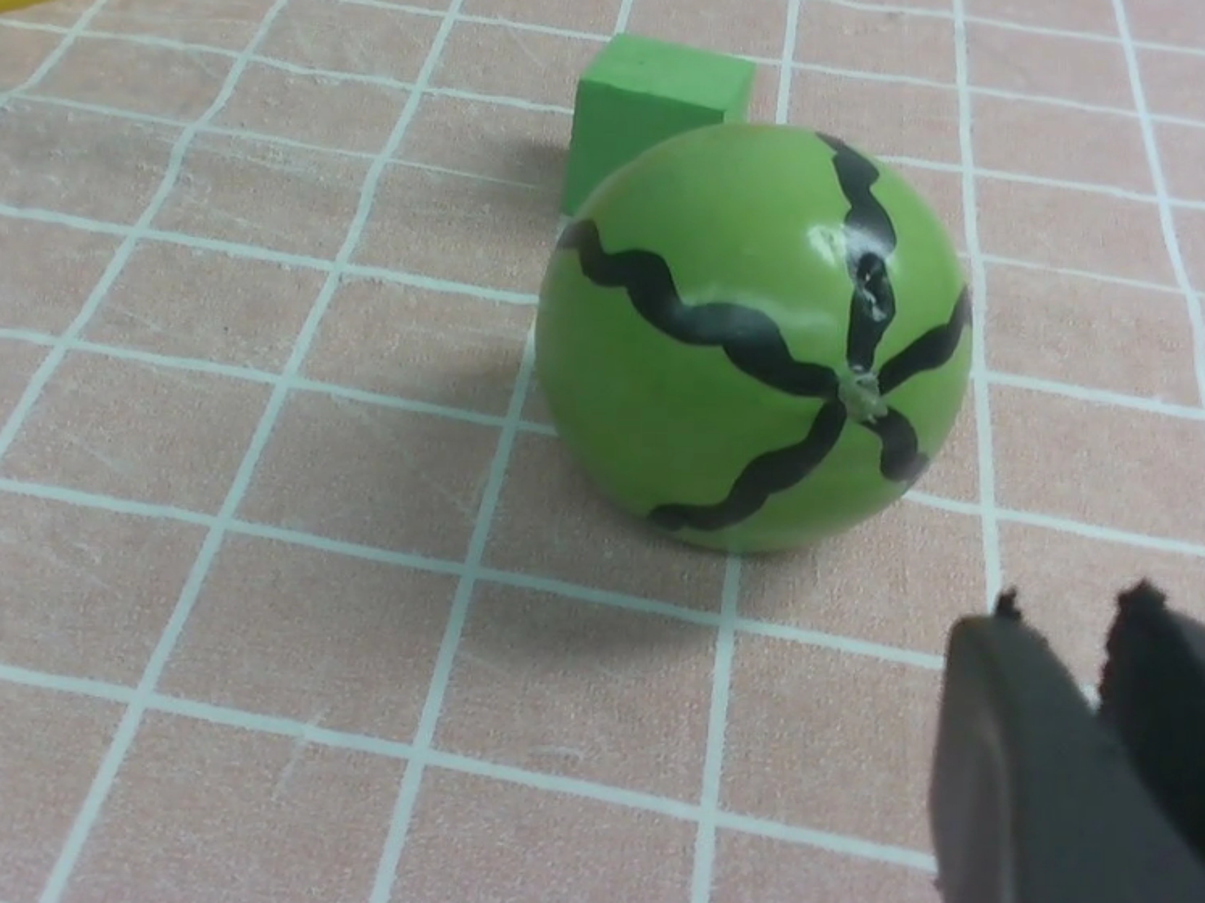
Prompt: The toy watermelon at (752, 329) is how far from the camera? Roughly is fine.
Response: approx. 23cm

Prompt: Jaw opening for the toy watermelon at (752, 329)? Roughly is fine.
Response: approx. 7cm

